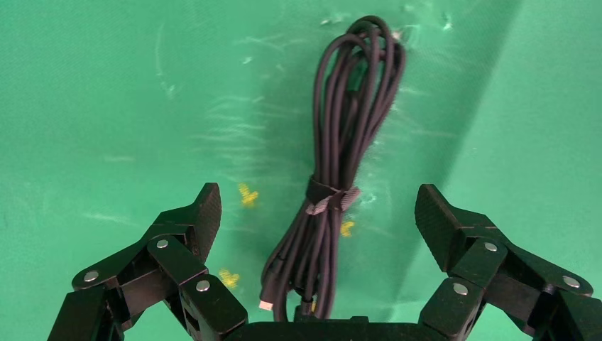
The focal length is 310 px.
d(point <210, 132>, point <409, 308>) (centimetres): 17.5
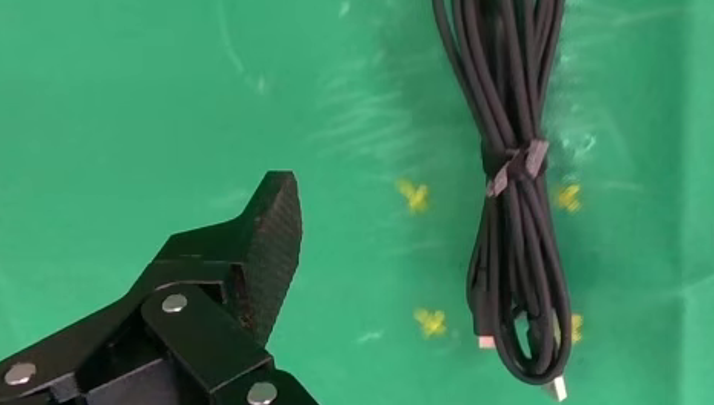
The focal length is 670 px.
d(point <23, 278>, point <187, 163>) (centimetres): 11.4
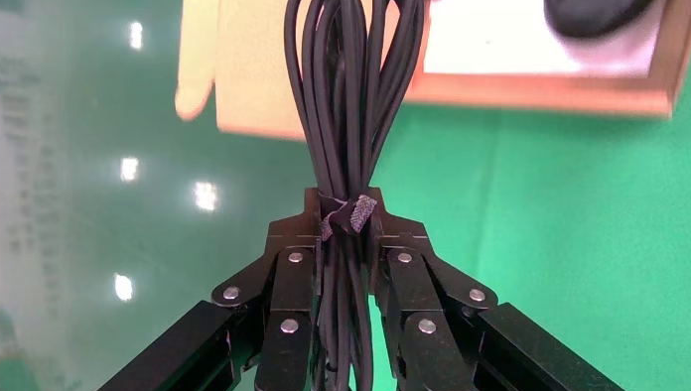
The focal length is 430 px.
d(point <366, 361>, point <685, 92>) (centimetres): 23.9
